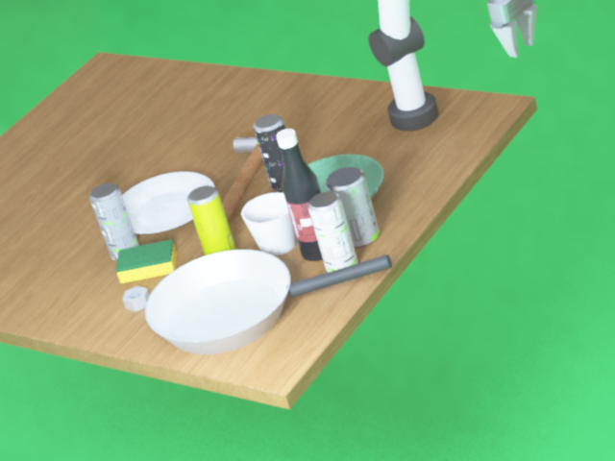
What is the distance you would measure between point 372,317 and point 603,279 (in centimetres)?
51.4

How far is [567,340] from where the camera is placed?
3708 millimetres

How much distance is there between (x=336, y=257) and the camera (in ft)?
9.343

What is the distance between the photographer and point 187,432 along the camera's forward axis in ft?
12.315

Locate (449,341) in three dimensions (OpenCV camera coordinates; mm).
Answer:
(304, 238, 3800)

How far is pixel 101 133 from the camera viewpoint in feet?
11.346

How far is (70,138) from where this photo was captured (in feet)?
11.390

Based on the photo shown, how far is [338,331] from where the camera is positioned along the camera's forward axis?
2750 mm

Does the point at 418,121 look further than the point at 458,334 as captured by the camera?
No

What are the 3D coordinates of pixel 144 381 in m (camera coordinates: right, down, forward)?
(-0.362, 0.336, 3.938)

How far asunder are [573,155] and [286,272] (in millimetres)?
1617

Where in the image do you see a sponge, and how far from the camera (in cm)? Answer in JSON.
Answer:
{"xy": [146, 261], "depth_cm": 298.7}

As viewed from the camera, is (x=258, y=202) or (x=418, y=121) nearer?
(x=258, y=202)

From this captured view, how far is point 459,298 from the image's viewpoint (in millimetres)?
3918

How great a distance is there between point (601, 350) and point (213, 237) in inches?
42.19

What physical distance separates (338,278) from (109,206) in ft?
1.499

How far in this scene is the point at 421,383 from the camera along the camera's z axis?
12.154 ft

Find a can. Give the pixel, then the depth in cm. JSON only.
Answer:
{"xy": [112, 218], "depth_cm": 300.6}

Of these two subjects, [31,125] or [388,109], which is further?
[31,125]
